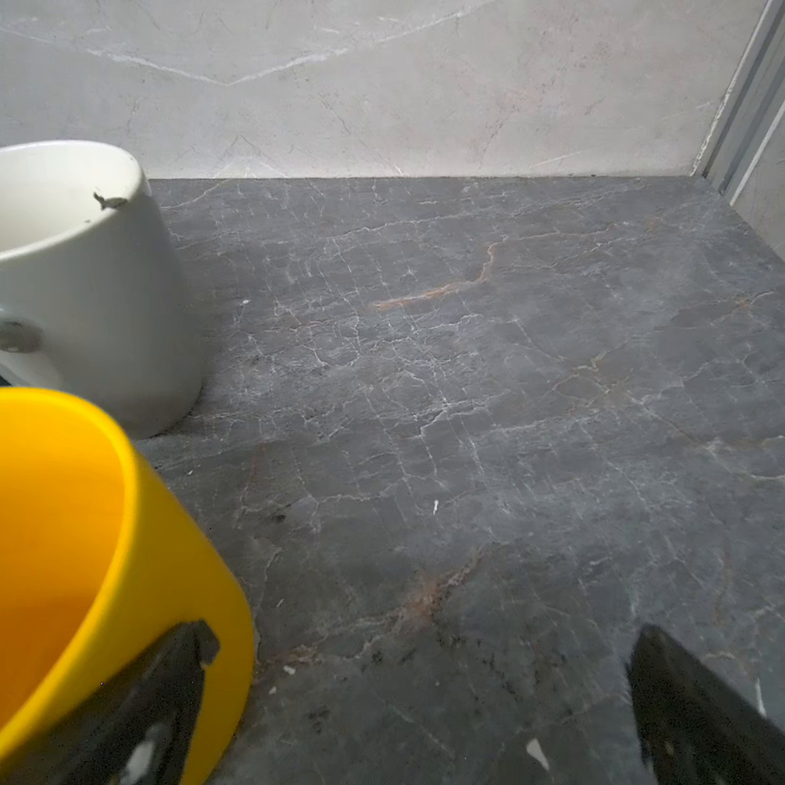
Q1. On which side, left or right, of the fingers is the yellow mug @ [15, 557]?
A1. Left.

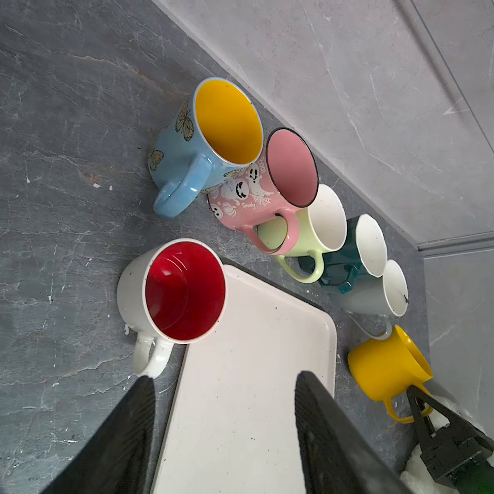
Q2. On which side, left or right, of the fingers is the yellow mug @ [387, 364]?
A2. Right.

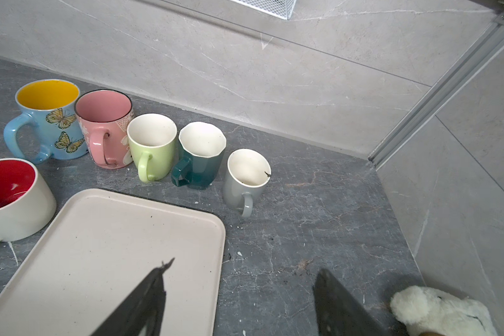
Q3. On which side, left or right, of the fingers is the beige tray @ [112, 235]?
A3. Left.

